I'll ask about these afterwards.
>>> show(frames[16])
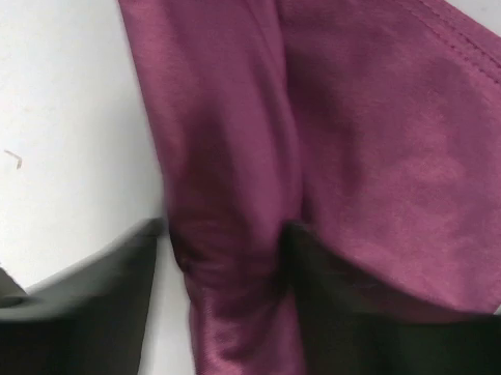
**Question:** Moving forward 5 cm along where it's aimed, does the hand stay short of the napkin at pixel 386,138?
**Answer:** No

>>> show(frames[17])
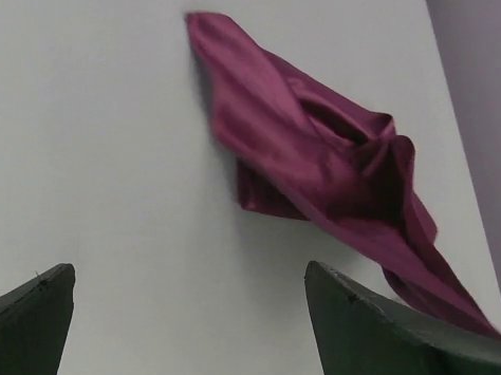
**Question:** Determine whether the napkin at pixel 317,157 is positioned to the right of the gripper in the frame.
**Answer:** Yes

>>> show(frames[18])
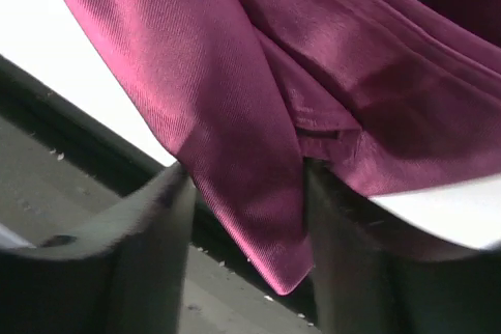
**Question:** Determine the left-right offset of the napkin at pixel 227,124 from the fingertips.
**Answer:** Left by 0.6 cm

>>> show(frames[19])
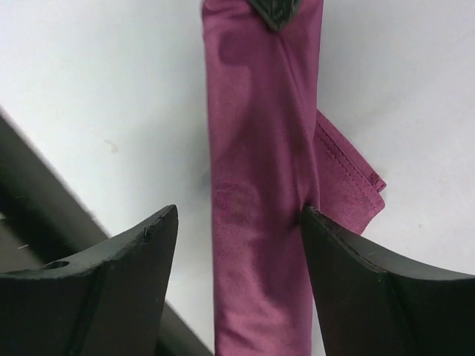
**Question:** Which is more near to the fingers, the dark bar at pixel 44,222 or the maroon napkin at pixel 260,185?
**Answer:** The maroon napkin

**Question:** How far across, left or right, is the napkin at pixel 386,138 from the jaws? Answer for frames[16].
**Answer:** Right by 6.2 cm

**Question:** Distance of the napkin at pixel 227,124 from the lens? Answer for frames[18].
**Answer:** 12.4 cm

